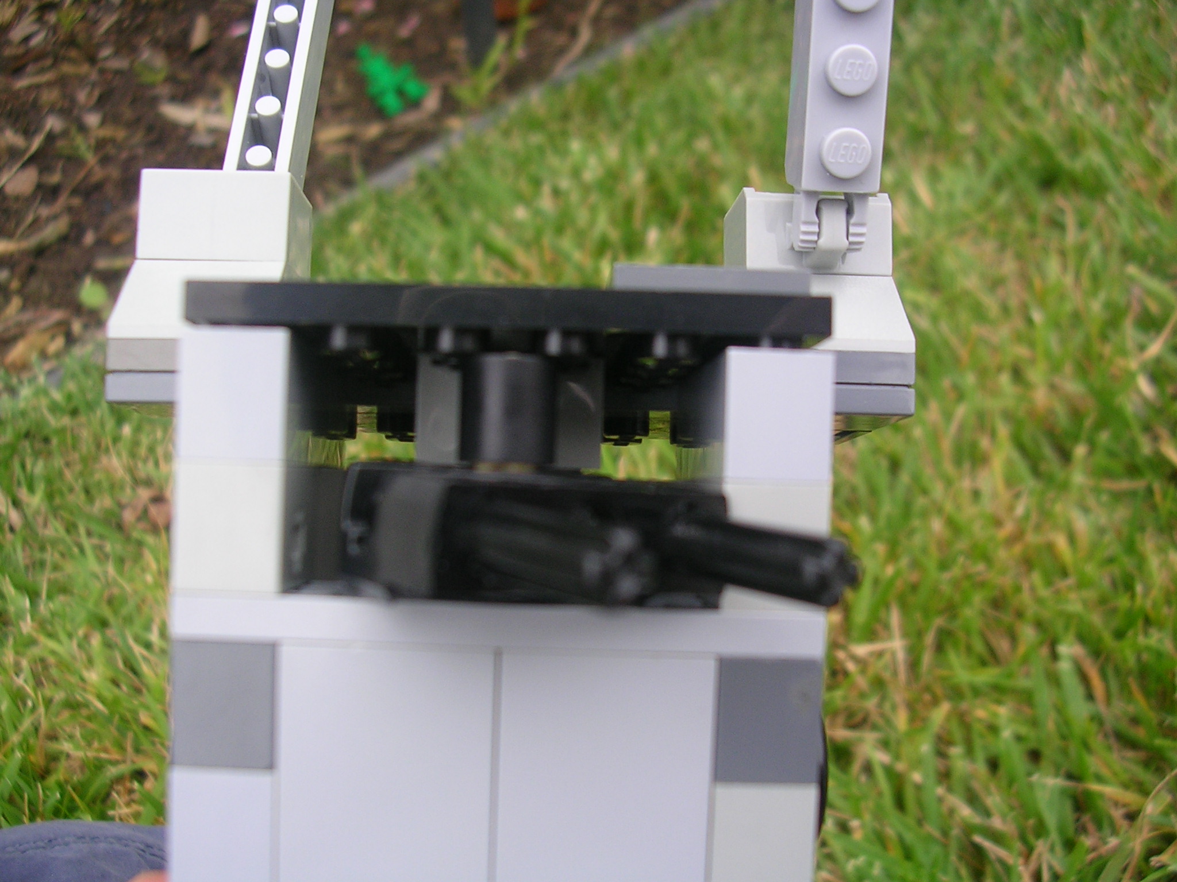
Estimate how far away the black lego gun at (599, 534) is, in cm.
10.2
